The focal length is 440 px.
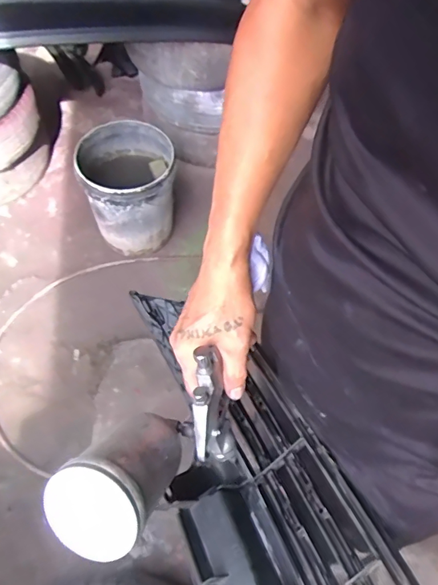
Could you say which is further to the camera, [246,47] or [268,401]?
[268,401]

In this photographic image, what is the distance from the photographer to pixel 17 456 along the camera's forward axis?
4.212ft

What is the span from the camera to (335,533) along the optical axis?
1.334 ft

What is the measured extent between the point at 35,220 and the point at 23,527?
96.0 centimetres

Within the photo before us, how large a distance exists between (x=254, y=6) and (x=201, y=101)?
1.21m

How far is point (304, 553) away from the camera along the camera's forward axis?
41.6 centimetres

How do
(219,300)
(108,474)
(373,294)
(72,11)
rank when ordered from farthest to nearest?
1. (72,11)
2. (219,300)
3. (108,474)
4. (373,294)

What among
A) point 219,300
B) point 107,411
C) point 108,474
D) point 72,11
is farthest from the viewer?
point 107,411

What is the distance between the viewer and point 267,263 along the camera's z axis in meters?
0.48

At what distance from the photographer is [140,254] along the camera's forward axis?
61.00 inches

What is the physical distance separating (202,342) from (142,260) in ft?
3.88

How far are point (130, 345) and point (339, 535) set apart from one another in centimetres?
98.9

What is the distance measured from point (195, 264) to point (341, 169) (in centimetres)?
128.9

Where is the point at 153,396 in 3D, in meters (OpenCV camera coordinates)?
(-0.187, 0.294, 1.256)

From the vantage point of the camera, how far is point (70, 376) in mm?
1370

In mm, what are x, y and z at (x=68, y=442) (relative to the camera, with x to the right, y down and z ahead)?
(-451, 448, 1322)

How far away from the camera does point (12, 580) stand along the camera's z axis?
1133 mm

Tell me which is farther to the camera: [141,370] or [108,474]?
[141,370]

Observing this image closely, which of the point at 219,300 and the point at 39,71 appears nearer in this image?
the point at 219,300

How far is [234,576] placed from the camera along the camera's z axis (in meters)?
0.43

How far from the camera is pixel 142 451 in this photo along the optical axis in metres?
0.37

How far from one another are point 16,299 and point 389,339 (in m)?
1.42

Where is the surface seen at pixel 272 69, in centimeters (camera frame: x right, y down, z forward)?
(4.3, -17.5, 34.9)
